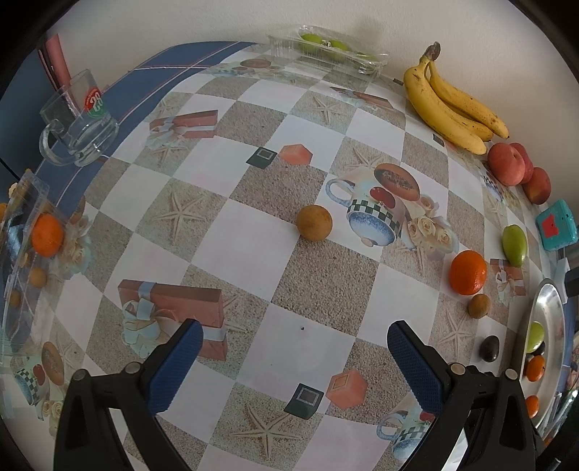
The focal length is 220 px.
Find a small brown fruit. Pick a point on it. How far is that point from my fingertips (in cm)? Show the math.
Where the fingertips would meet: pixel (292, 313), depth ≈ 13.1 cm
Small brown fruit: pixel (314, 220), depth ≈ 15.3 cm
Forward = object depth − fingertip depth = 15.3 − 13.1 = 2.2 cm
Right of the fingertips ≈ 1.5 cm
Down from the fingertips ≈ -5.9 cm
Straight-line distance = √(forward² + right² + down²) = √(2.2² + 1.5² + (-5.9)²) = 6.5 cm
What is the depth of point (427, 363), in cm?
6.8
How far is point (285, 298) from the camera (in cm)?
15.5
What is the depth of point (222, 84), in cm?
22.4
